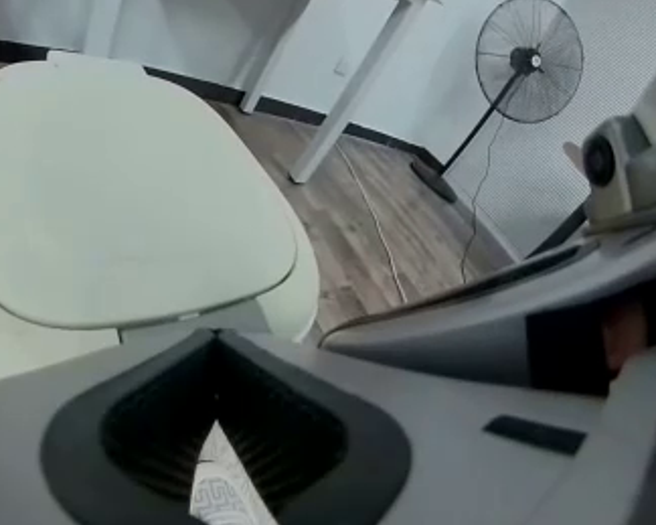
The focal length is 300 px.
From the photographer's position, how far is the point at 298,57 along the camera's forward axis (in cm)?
124.2

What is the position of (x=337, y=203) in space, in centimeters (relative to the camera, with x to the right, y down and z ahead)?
(4.0, -22.0, 119.2)

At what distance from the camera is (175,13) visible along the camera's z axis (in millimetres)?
753

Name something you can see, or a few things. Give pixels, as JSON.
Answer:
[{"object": "standing fan", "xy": [527, 63]}]

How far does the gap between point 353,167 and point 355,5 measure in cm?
78.9

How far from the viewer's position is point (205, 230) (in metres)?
0.147

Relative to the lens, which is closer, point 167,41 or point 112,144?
point 112,144

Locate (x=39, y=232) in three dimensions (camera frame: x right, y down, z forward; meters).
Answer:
(-0.112, -0.006, 0.086)

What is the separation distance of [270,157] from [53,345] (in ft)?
3.737

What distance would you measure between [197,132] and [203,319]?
5.76 inches

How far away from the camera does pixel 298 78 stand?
1.343 m

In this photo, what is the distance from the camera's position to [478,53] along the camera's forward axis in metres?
1.656

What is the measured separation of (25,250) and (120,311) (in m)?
0.046

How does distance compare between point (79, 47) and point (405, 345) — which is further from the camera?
point (79, 47)

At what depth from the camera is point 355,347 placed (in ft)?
0.299

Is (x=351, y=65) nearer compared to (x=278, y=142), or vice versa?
(x=278, y=142)

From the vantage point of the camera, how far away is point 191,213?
0.479ft

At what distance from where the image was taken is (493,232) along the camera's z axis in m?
2.338
